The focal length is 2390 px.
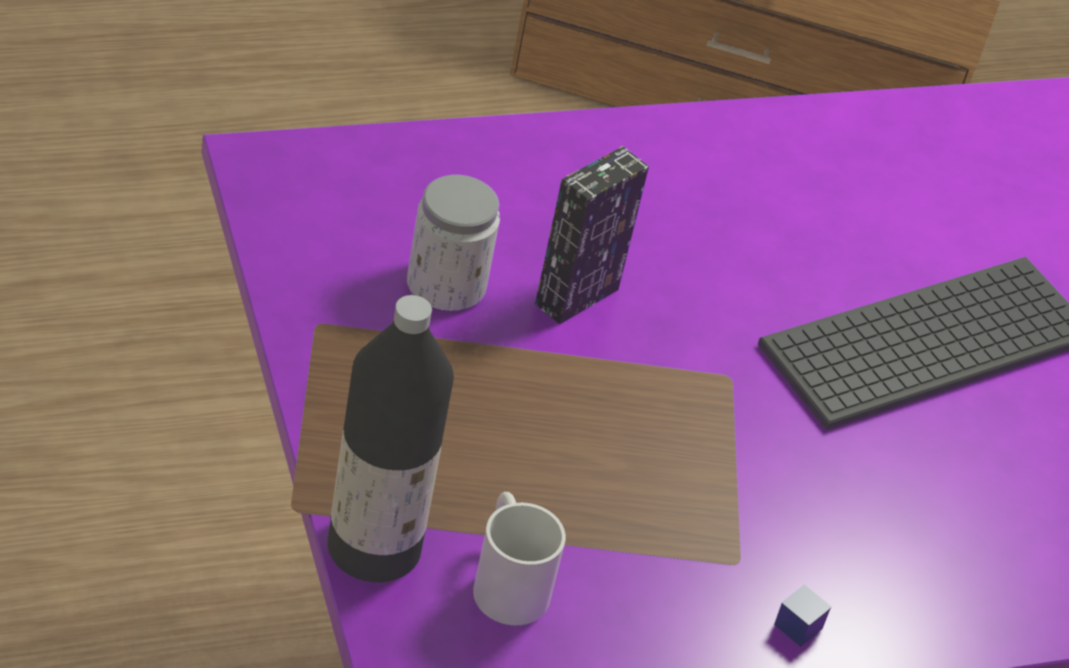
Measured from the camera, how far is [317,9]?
168.51 inches

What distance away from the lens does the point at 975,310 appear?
8.357 ft

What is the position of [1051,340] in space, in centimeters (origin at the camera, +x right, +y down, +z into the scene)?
(54.8, 0.7, 253.3)

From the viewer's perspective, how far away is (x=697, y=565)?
2256 millimetres

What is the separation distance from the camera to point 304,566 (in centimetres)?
337.6

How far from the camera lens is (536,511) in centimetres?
216.2

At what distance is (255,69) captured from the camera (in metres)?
4.135

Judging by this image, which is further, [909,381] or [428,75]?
[428,75]

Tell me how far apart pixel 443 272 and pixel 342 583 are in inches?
14.85

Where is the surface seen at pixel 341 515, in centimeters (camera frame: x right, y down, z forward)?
(-17.4, 16.3, 214.5)

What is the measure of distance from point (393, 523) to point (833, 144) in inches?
33.93

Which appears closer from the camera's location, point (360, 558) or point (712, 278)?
point (360, 558)

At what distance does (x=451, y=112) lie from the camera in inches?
162.77

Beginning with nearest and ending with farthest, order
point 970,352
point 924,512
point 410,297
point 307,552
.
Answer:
point 410,297, point 924,512, point 970,352, point 307,552

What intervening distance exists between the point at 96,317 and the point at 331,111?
2.119 feet

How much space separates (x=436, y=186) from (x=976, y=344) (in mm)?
597

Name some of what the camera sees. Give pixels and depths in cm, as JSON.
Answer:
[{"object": "mug", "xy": [518, 562], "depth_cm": 211.1}, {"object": "keyboard", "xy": [921, 342], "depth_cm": 249.8}]

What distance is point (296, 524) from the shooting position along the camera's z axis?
11.247 ft
